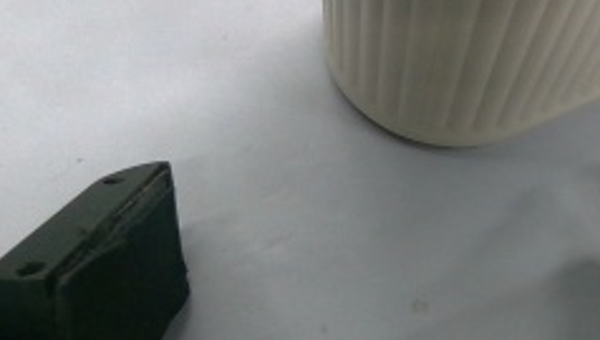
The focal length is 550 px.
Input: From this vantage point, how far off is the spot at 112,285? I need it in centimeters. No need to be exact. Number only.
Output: 7
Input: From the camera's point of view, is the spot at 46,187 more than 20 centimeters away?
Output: No.
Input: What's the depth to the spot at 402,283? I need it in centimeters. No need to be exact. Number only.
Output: 10
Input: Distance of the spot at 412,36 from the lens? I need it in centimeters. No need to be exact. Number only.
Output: 9
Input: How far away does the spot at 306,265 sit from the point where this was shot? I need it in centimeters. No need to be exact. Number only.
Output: 11
